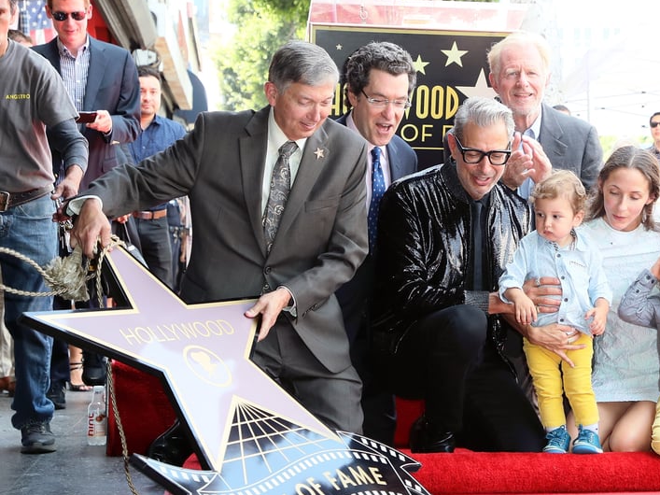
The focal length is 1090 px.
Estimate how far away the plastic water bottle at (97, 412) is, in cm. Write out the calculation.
Endpoints: (98, 386), (96, 445)
Real size ~ 25.9 cm
Size in the image = sqrt((98 - 96)**2 + (445 - 386)**2) = 59 px
Depth = focal length * real size / size in the image = 1090 * 25.9 / 59 = 478.5 cm
